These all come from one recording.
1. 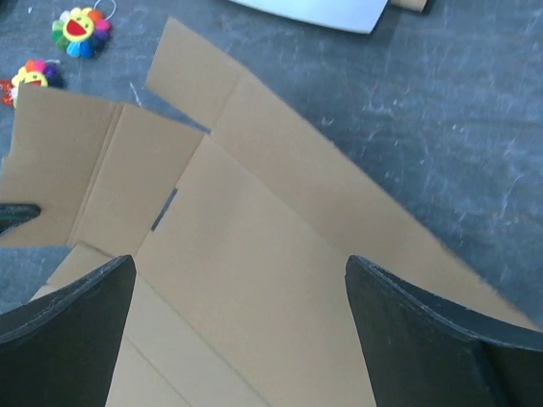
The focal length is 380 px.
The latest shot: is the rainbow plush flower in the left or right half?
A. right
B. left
B.
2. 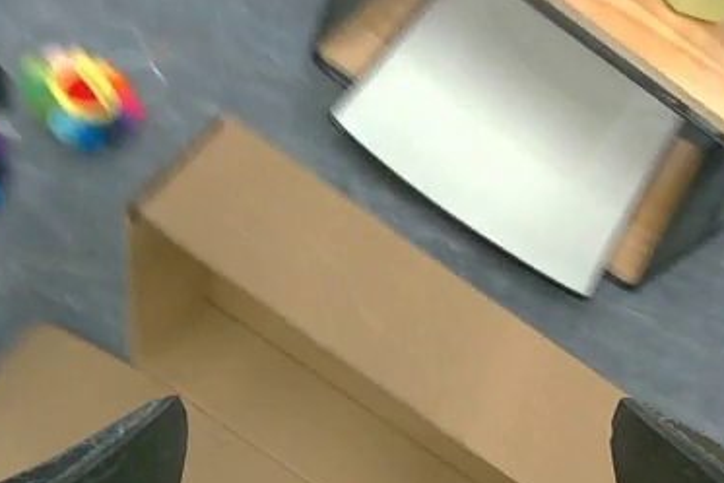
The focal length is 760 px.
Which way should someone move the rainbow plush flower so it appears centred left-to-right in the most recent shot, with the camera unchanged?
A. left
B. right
B.
